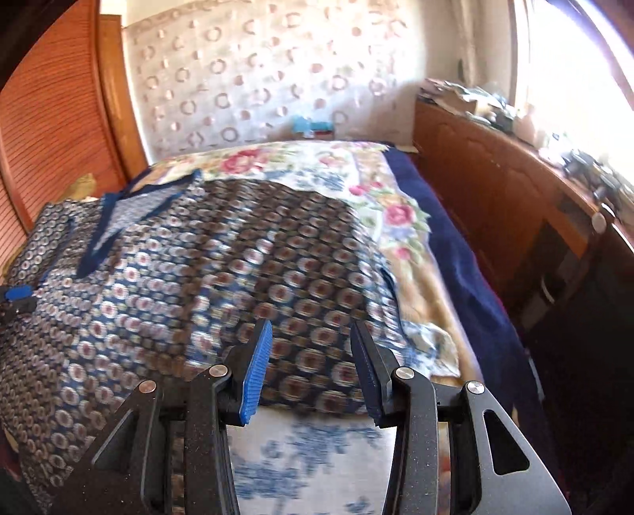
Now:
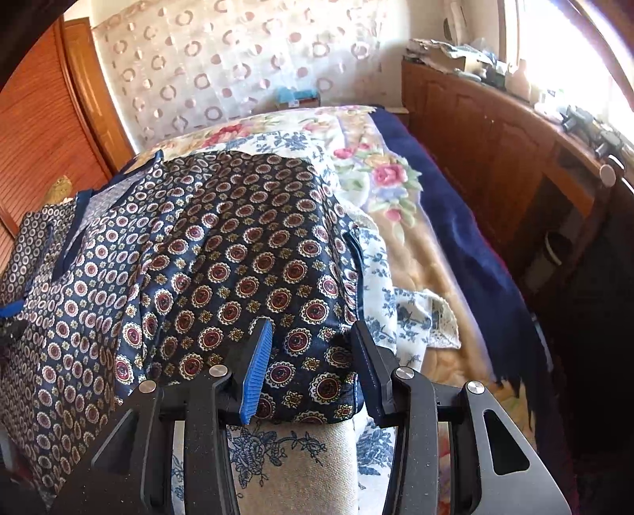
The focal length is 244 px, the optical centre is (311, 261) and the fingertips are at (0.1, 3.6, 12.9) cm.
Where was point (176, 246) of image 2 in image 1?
[237, 265]
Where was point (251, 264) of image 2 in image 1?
[308, 289]
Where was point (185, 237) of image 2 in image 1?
[244, 258]
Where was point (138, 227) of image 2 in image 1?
[183, 241]
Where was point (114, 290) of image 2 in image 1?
[162, 299]
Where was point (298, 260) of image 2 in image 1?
[351, 289]
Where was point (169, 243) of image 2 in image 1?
[229, 262]
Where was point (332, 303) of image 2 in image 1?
[378, 324]
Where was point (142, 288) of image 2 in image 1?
[209, 301]
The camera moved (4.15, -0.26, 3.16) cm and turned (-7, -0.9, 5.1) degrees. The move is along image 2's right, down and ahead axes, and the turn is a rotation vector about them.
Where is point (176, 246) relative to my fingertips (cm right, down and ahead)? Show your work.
Match in image 1: (237, 265)
Lens distortion: too large to triangulate
Estimated depth ≈ 17.5 cm
Right of the camera ≈ -11.0 cm
Down from the camera ≈ -1.2 cm
From the fingertips = (right, down, depth) - fingertips = (-11.0, -1.2, 17.5) - (0.1, 3.6, 12.9) = (-11.1, -4.8, 4.6) cm
Between the fingers? no
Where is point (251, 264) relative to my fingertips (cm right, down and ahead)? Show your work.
Match in image 1: (308, 289)
Lens distortion: small
With the camera's turn undone = (308, 289) rotated by (7, 0.9, -5.1) degrees = (313, 259)
Disparity in x = 313 - 251 = 62 px
Pixels from centre = 313 - 311 = 2 px
Depth = (focal length × move right - pixels from centre × move ahead) / disparity = (244 × 4.15 - 2 × 3.16) / 62 = (1012.6 - 6.32) / 62 = 1006.28 / 62 = 16.2 cm
Right of the camera = (x - centre x) × depth / focal length = (251 - 311) × 16.2 / 244 = -4.0 cm
Down from the camera = (y - centre y) × depth / focal length = (264 - 261) × 16.2 / 244 = 0.2 cm
From the fingertips = (right, down, depth) - fingertips = (-4.0, 0.2, 16.2) - (0.1, 3.6, 12.9) = (-4.1, -3.4, 3.3) cm
Between the fingers? no
